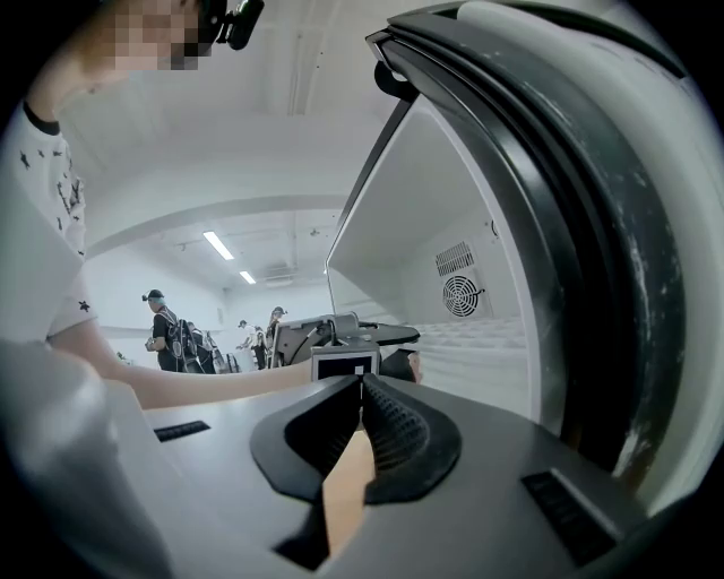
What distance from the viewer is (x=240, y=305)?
3916 mm

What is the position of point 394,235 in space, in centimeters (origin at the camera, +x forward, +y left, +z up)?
(29.7, -5.6, 9.5)

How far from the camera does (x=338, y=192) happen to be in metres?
1.42

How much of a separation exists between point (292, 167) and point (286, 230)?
2254 millimetres

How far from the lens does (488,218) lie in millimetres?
229

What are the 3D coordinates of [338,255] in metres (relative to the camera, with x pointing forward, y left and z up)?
(0.352, 0.051, 0.070)

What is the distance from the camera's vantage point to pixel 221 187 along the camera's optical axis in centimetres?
105.5

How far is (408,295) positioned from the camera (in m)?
0.44

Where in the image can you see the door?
(544, 204)

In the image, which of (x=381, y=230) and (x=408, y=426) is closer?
(x=408, y=426)

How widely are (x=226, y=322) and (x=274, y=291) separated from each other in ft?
5.03

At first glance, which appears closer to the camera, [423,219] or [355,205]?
[355,205]

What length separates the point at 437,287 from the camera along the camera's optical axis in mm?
354

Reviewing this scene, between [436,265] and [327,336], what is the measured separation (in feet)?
0.91

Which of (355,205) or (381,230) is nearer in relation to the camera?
(355,205)

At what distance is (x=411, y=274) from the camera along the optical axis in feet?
1.40

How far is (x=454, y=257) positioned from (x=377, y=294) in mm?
200

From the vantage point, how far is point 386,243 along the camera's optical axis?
324 millimetres
